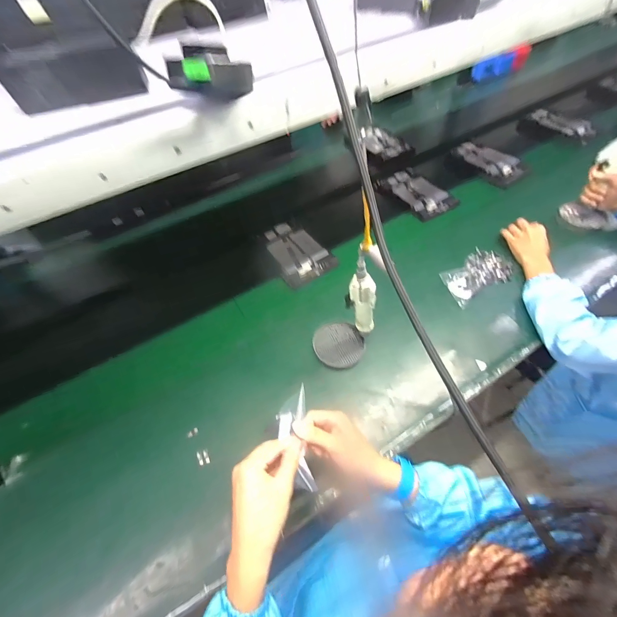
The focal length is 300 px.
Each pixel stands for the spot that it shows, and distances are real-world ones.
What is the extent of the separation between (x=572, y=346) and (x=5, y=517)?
1129 millimetres

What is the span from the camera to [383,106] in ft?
4.57

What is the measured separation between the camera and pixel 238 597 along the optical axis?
0.32 meters

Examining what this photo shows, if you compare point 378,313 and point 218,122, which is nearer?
point 218,122

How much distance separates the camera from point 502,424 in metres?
1.22

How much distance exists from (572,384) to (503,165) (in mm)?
707

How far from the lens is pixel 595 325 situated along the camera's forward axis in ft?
1.89

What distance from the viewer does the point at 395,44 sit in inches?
20.65

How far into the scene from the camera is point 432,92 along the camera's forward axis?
1.45 m

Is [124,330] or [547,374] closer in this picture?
[547,374]

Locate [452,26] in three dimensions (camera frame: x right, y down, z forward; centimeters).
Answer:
(24.0, -47.1, 49.8)

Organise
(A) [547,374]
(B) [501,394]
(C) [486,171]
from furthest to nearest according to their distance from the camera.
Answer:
1. (B) [501,394]
2. (C) [486,171]
3. (A) [547,374]

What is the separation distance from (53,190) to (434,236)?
865 millimetres

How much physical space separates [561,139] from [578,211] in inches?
19.60

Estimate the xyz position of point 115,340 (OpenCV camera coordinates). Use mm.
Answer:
(-687, 113, 1060)

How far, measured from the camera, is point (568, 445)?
0.78 meters

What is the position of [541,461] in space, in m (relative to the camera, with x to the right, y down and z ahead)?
(0.890, 0.585, 1.140)

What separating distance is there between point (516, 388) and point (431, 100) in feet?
4.59

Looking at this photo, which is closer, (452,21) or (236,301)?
(452,21)

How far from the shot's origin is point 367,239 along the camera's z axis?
421 millimetres

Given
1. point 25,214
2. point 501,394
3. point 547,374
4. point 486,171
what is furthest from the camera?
point 501,394

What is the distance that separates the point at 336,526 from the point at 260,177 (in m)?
1.11

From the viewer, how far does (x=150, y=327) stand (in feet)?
3.63
